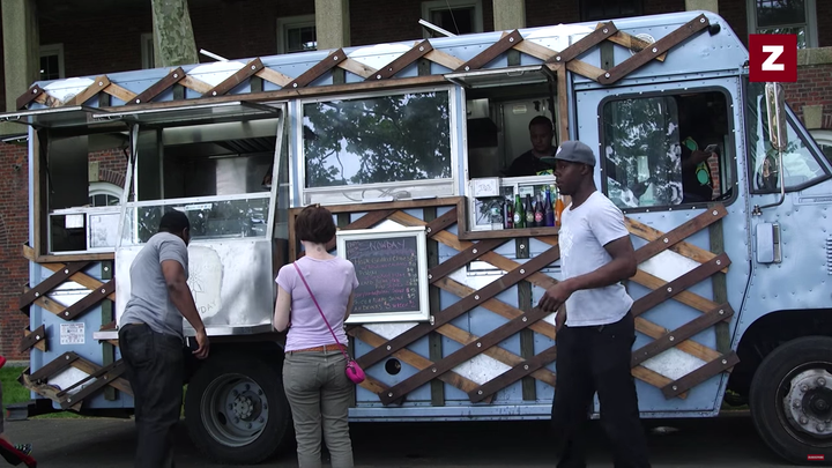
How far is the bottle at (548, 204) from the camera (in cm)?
653.5
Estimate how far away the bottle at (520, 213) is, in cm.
658.6
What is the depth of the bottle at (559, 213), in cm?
650.8
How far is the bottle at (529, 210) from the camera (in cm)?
659.4
